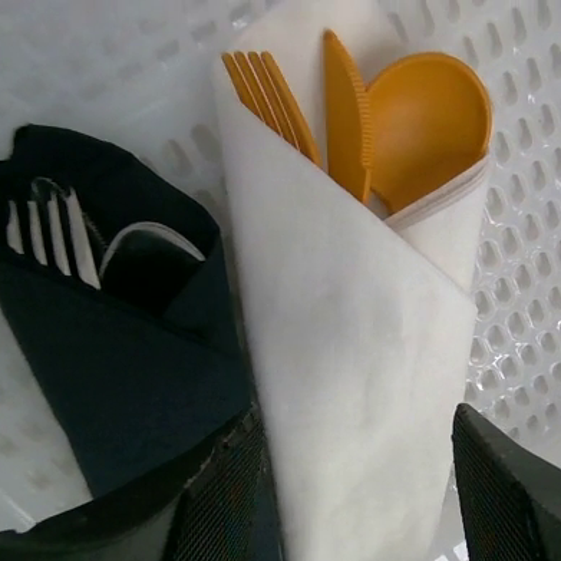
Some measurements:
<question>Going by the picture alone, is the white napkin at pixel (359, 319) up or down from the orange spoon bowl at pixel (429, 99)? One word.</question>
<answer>down</answer>
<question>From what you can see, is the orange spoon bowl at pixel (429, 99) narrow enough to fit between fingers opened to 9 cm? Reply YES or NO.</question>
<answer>YES</answer>
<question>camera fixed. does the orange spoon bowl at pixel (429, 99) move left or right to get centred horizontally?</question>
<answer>left</answer>
